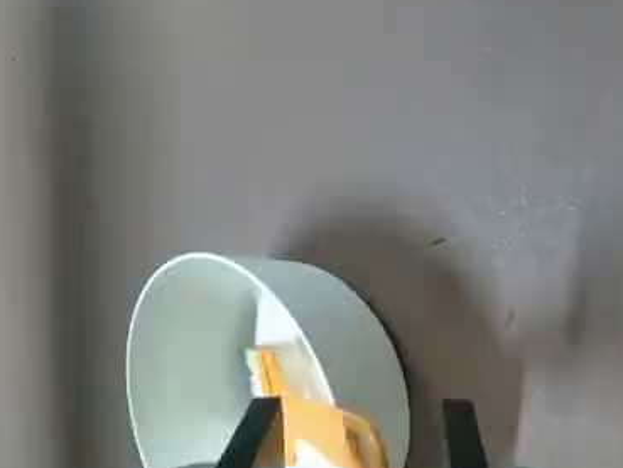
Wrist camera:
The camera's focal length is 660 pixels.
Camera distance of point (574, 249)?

0.173 m

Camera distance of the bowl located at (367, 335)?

0.211 m

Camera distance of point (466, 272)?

0.199 m

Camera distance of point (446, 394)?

0.212 m

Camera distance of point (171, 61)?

0.294 m

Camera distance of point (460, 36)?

0.188 m

